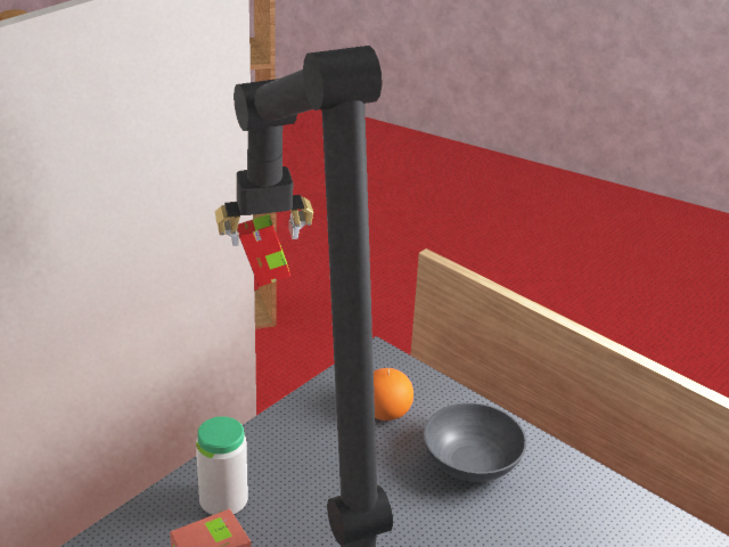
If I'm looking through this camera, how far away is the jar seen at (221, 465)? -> 146 cm.
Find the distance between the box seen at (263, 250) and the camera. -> 149 cm.
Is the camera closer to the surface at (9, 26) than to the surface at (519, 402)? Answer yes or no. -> Yes.
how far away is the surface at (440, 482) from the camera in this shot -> 160 cm.
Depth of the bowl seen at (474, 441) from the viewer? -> 166 cm.
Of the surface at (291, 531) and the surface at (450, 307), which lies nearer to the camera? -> The surface at (291, 531).
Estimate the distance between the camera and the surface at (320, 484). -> 158 cm.
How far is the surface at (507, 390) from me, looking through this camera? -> 189 cm.
